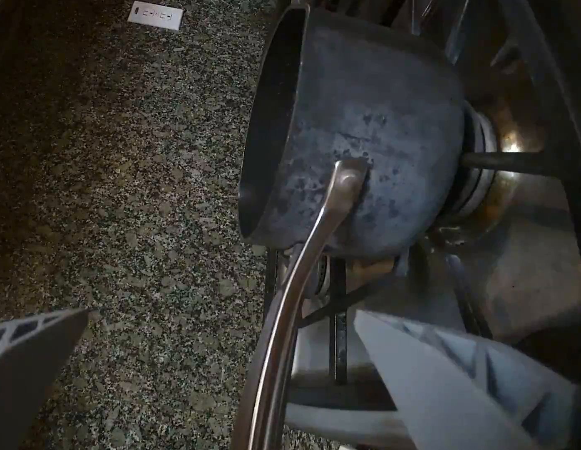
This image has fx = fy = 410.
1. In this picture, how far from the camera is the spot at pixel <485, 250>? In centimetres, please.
approx. 25.1cm
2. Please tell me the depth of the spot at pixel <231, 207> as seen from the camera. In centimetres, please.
approx. 68.9cm
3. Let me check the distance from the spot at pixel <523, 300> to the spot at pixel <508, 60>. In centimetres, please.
approx. 12.2cm
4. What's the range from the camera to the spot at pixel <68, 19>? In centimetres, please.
approx. 74.1cm
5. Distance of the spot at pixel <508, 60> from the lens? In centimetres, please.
approx. 19.5cm
